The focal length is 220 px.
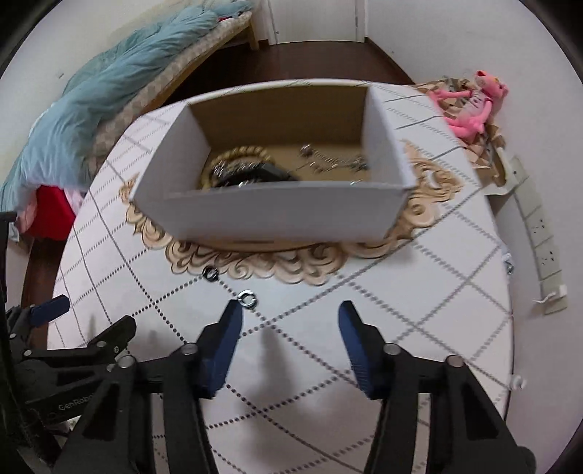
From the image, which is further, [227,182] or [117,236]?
[117,236]

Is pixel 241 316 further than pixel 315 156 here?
No

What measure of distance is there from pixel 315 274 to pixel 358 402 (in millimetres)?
98

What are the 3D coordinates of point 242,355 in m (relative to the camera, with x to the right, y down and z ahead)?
(-0.033, 0.075, 0.143)

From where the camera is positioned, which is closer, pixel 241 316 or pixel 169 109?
pixel 241 316

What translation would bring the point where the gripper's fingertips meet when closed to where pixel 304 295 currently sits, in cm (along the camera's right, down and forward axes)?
(0.9, -0.3, 2.6)

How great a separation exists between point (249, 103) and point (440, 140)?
0.22m

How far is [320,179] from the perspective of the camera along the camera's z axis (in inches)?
7.55

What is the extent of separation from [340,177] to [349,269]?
84 millimetres

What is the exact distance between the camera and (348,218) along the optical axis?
0.13 metres

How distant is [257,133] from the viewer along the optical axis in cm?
20.5

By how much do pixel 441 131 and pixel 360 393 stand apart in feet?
0.97

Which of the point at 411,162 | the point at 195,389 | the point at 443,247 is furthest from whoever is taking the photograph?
the point at 411,162

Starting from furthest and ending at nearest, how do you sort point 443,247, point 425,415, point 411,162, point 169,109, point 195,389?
point 169,109 → point 411,162 → point 443,247 → point 425,415 → point 195,389

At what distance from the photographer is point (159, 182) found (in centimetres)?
15.0

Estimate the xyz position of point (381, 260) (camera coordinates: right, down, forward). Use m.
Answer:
(0.068, 0.009, 0.158)

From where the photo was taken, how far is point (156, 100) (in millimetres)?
511

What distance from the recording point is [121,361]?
0.06 metres

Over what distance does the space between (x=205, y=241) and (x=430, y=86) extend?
35.16 inches

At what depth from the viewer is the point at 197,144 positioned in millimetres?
198

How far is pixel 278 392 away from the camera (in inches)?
5.12

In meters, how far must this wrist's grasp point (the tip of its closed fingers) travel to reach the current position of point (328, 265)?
0.05

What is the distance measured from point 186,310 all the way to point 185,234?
6.1 centimetres

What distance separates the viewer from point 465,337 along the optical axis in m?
0.12

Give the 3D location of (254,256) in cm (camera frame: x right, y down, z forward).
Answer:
(-2.7, 0.6, 17.2)

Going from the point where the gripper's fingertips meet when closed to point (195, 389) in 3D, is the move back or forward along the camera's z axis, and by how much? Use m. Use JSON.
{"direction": "back", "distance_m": 0.067}

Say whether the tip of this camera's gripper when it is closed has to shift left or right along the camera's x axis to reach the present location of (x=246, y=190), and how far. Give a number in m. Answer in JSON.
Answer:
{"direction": "left", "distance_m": 0.024}
